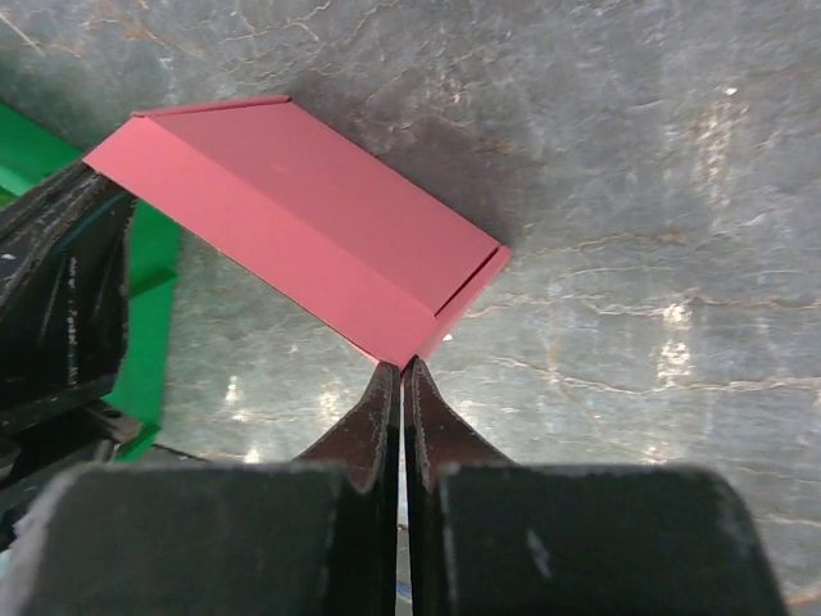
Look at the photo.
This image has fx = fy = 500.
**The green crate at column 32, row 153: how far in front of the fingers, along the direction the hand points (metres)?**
Close to 0.151 m.

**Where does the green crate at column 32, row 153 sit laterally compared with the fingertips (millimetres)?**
Probably 194 mm to the left.

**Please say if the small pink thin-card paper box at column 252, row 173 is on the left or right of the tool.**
Left, no doubt.

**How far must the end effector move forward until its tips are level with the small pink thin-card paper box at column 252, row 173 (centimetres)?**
6.2 cm.

